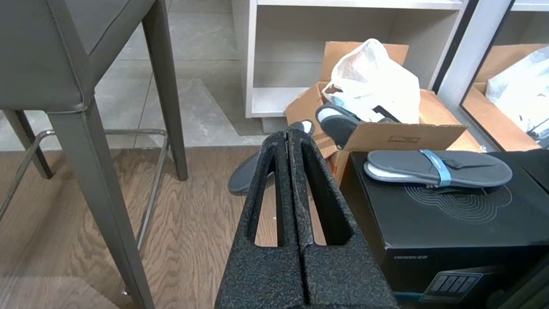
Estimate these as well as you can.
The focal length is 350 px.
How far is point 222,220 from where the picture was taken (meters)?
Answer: That's 0.899 meters.
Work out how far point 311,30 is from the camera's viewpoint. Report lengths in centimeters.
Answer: Somewhere near 127.1 centimeters.
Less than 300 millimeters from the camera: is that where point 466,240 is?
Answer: no
